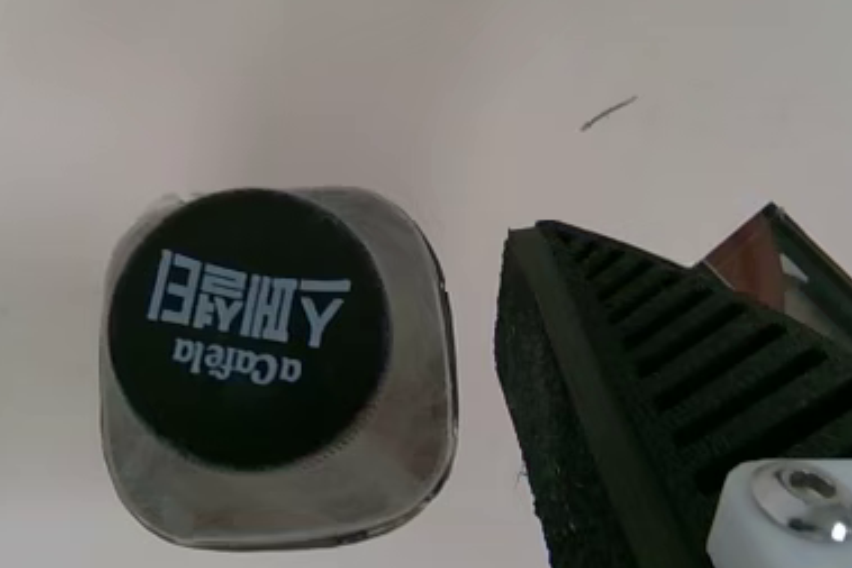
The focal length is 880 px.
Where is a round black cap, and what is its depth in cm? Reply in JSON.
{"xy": [248, 324], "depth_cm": 11.7}
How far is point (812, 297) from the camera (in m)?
0.28
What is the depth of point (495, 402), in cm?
27.3
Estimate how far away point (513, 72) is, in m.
0.30
